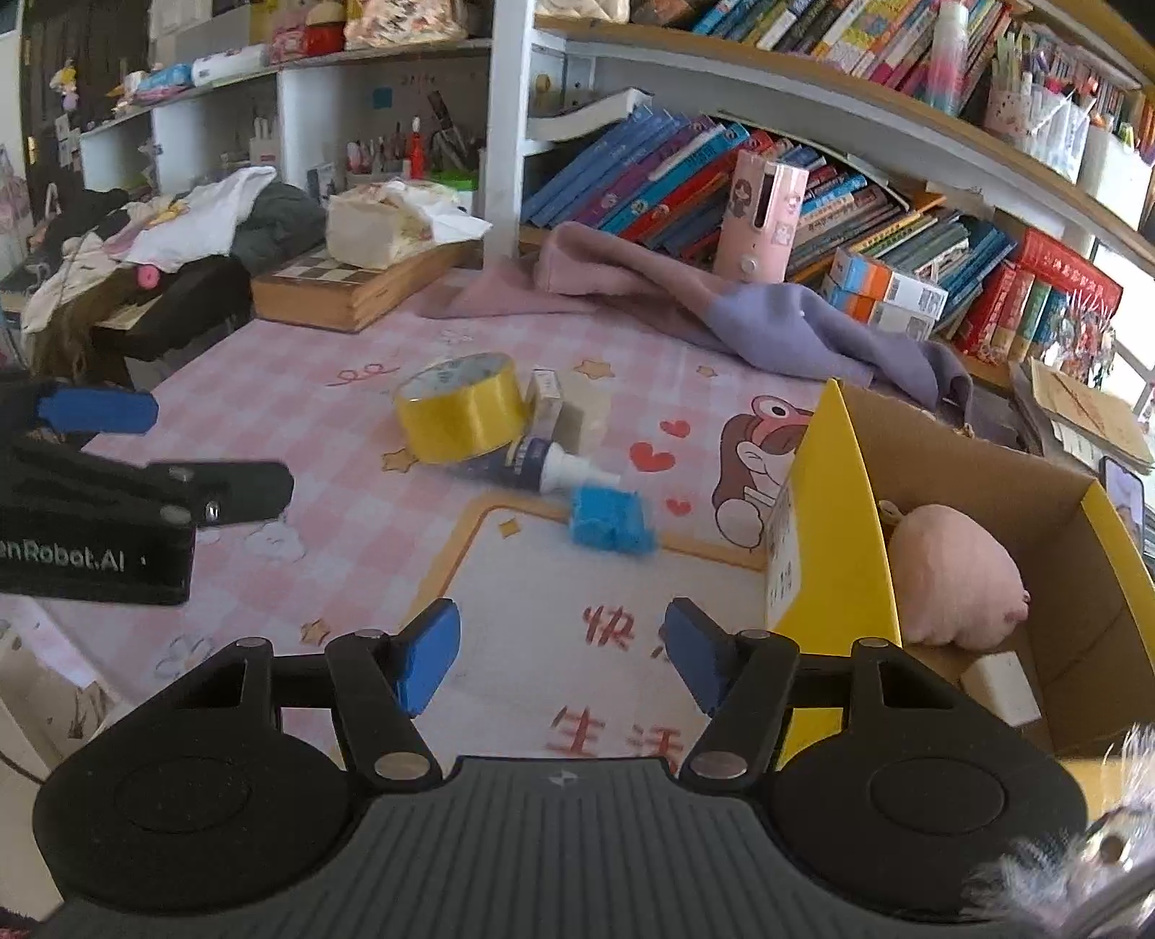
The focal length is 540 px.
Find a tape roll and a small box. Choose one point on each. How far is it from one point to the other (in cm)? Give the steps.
Tape roll: pixel (459, 409), depth ≈ 31.5 cm
Small box: pixel (864, 275), depth ≈ 51.5 cm
Offset across the image ≈ 45.1 cm
Depth offset = 51.5 − 31.5 = 20.0 cm
Straight-line distance = √(offset across the image² + depth offset²) = √(45.1² + 20.0²) = 49.3 cm
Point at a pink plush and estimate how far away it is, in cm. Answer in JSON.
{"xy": [956, 581], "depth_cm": 23.8}
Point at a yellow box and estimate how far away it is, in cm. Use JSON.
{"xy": [831, 487], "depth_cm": 23.5}
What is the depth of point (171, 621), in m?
0.242
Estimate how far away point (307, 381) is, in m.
0.428
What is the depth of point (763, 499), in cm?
36.6
